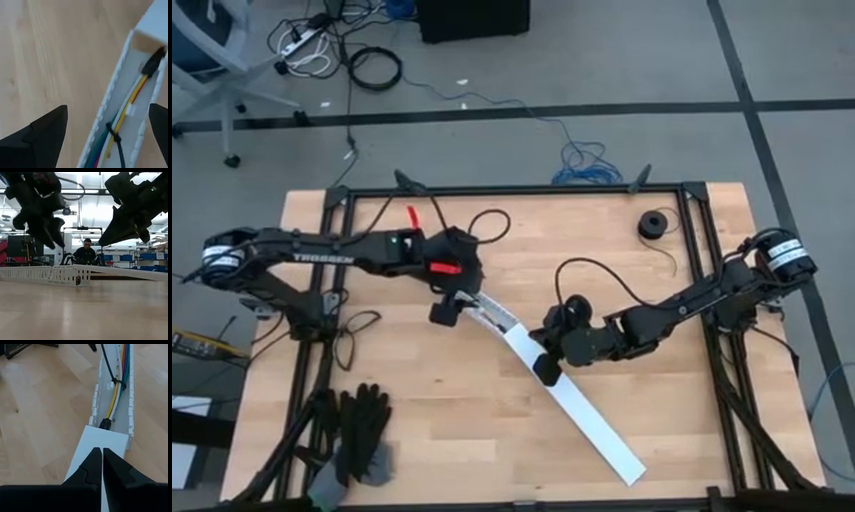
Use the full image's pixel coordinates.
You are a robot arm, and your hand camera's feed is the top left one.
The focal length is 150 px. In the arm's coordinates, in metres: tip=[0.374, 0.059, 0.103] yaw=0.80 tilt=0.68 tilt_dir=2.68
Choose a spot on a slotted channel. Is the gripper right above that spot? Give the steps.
Slotted channel: at (148, 51)
Where the gripper would land: (118, 119)
Error right in the picture ≈ 0.046 m
Error up in the picture ≈ 0.092 m
Picture right, in the arm's axes = (cos(yaw), sin(yaw)) = (cos(0.80), sin(0.80)) = (0.697, 0.717)
Picture up, in the arm's axes = (-sin(yaw), cos(yaw)) = (-0.717, 0.697)
Move = error right * picture right + error up * picture up = 0.046 * (0.697, 0.717) + 0.092 * (-0.717, 0.697) = (-0.034, 0.097) m
Target = tip + move = (0.374, 0.059) + (-0.034, 0.097) = (0.340, 0.156) m
Distance to move = sqrt((-0.034)^2 + 0.097^2) = 0.103 m
Lined up (within 0.02 m)? 0.103 >= 0.02, so no
